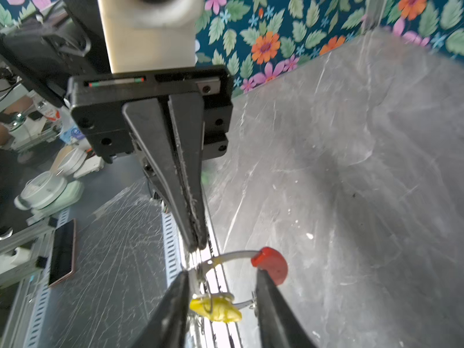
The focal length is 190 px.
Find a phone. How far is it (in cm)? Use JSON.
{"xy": [62, 253], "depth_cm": 55.0}
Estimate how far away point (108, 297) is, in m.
0.451
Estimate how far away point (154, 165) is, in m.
0.101
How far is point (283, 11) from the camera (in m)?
0.609
